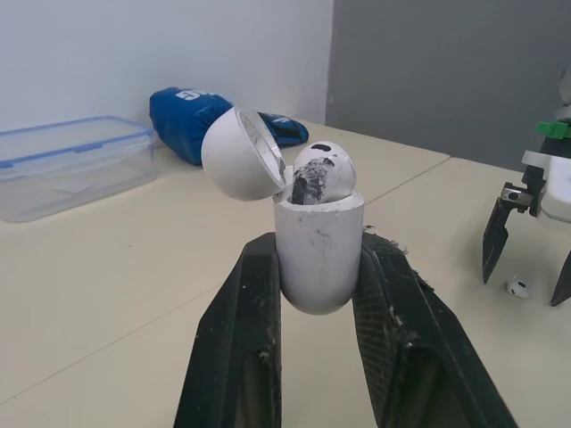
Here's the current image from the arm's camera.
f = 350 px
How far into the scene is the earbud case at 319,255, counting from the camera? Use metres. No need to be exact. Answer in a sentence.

Along the camera's viewing axis, the earbud case at 319,255 is 0.07 m out.

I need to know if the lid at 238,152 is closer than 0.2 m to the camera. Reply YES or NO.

YES

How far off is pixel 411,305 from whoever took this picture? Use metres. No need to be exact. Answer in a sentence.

From where the picture was taken, pixel 411,305 is about 0.06 m away.

